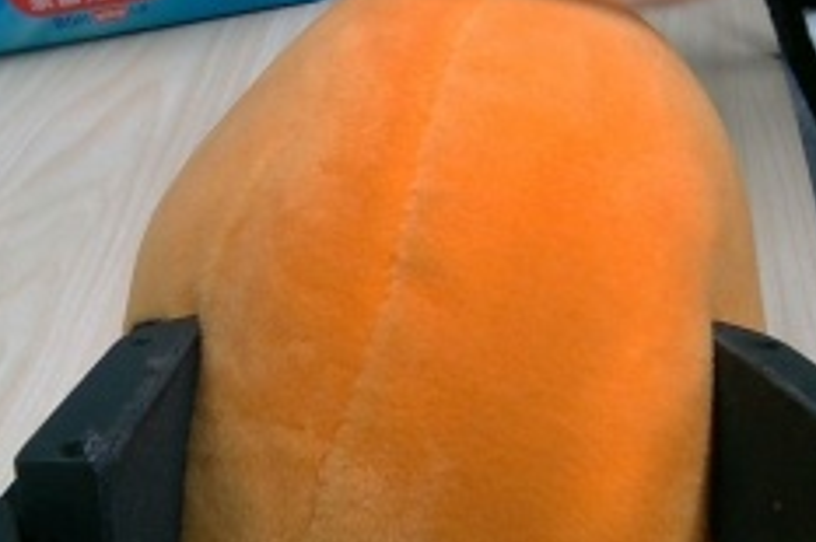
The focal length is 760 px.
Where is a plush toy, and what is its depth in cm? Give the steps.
Position in the image: (450, 239)
Endpoints: (204, 348), (708, 353)
Apparent size = √((708 − 204)² + (353 − 348)²) = 504 px
True size ≈ 5.6 cm
Depth = focal length × true size ÷ apparent size = 760 × 5.6 ÷ 504 = 8.4 cm
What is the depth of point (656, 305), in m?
0.082
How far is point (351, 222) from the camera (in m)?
0.079
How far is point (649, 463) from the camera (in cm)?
7.7
